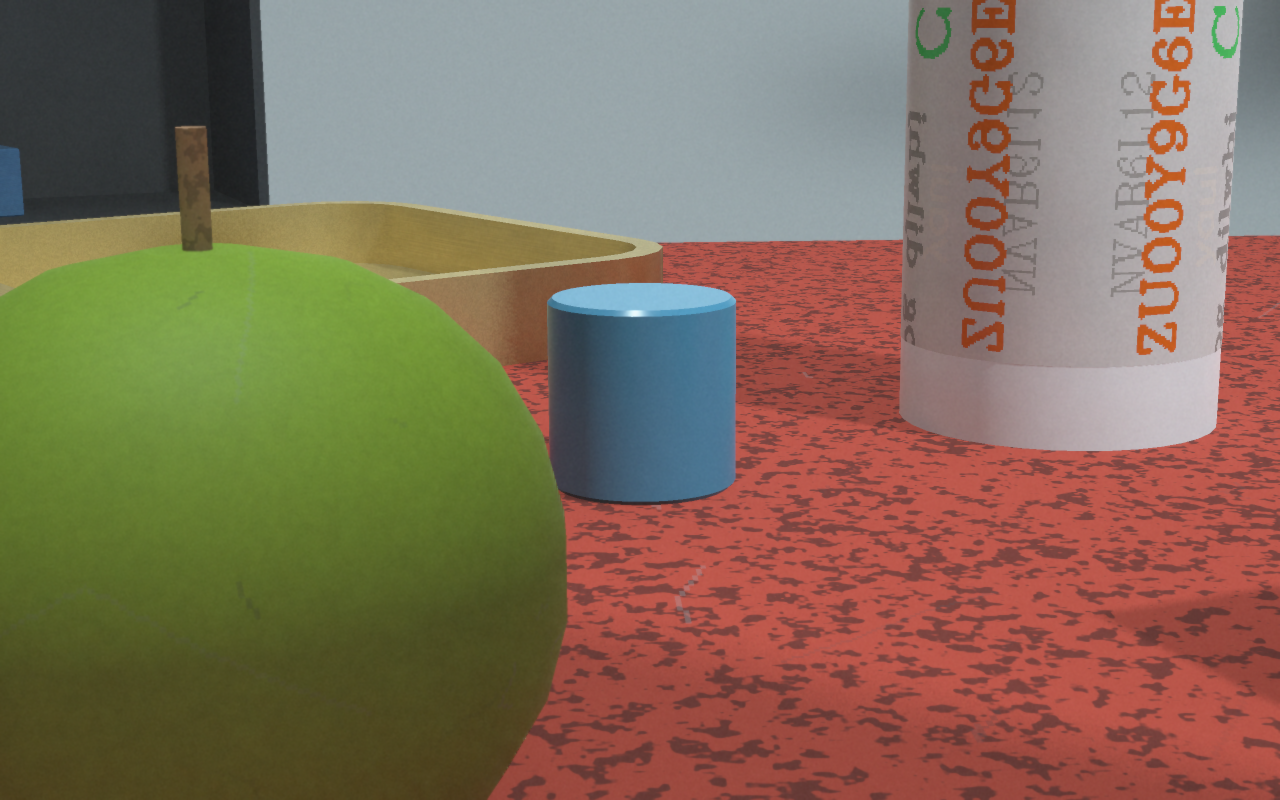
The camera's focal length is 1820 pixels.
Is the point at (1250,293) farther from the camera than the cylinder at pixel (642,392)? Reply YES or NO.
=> YES
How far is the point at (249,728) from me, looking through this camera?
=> 0.130 m
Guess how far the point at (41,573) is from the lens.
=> 0.128 m
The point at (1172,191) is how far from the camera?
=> 0.311 m
